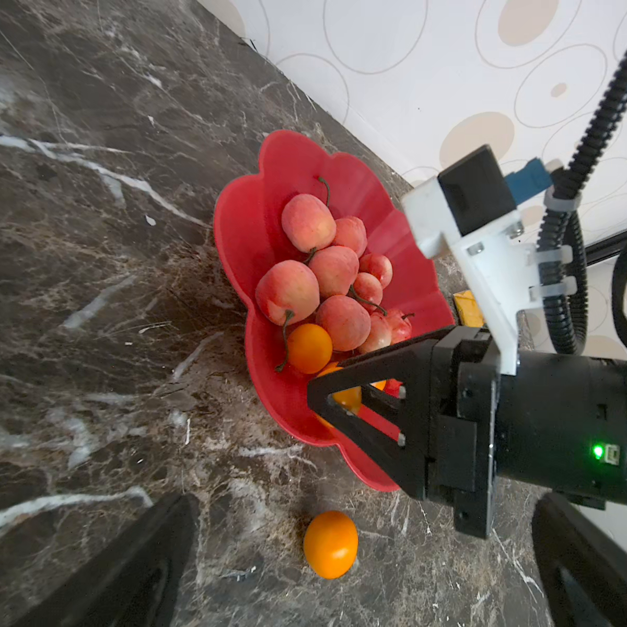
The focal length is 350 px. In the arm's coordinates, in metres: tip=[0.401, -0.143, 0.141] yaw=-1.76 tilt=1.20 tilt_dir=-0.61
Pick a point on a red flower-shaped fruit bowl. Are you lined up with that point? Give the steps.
Red flower-shaped fruit bowl: pixel (292, 157)
Spot straight below the gripper: (166, 525)
Offset right in the image ≈ 0.009 m
Offset up in the image ≈ 0.225 m
Image right, in the arm's axes = (cos(yaw), sin(yaw)) = (cos(-1.76), sin(-1.76)) = (-0.188, -0.982)
Image up, in the arm's axes = (-sin(yaw), cos(yaw)) = (0.982, -0.188)
Move = offset right × image right + offset up × image up = 0.009 × (-0.188, -0.982) + 0.225 × (0.982, -0.188) = (0.219, -0.051) m
New position = tip + move = (0.401, -0.143) + (0.219, -0.051) = (0.620, -0.194) m
Distance to move = √(0.219² + (-0.051)²) = 0.225 m
Lined up (within 0.02 m)? 0.225 ≥ 0.02, so no
